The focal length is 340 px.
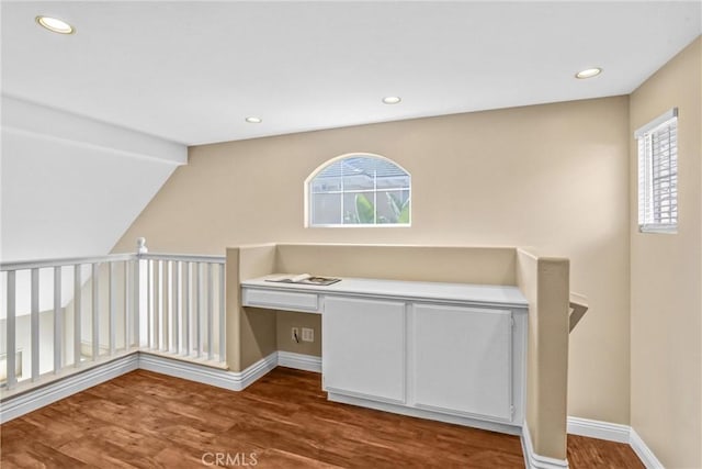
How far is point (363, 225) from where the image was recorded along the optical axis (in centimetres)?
334

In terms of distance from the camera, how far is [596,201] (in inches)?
101

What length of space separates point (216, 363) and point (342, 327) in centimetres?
123

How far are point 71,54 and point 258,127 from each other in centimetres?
157

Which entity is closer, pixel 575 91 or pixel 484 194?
pixel 575 91

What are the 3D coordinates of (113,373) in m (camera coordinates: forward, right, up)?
(2.95, -2.05, -1.20)

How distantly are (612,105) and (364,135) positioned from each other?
1953 millimetres

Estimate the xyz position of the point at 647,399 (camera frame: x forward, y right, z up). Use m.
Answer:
(2.24, 1.94, -1.08)

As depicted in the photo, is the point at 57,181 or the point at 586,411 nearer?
the point at 586,411

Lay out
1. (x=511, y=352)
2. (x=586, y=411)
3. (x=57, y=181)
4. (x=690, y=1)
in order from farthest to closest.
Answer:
(x=57, y=181)
(x=586, y=411)
(x=511, y=352)
(x=690, y=1)

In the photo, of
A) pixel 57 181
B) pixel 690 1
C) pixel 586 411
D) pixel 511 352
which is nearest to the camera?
pixel 690 1

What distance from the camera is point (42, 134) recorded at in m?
2.71

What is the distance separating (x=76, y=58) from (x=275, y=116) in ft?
4.56

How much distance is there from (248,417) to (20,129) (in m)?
2.72

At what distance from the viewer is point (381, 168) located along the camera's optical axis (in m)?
3.34

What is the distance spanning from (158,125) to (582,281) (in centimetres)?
390

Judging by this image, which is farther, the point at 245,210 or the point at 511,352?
the point at 245,210

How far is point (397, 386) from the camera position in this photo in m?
2.34

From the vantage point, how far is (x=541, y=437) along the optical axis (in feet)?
5.90

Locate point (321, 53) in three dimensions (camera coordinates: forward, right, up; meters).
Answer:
(1.91, -0.16, 1.01)

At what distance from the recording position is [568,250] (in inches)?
104

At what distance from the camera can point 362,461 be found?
1.95 meters

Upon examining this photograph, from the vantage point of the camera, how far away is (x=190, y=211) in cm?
411
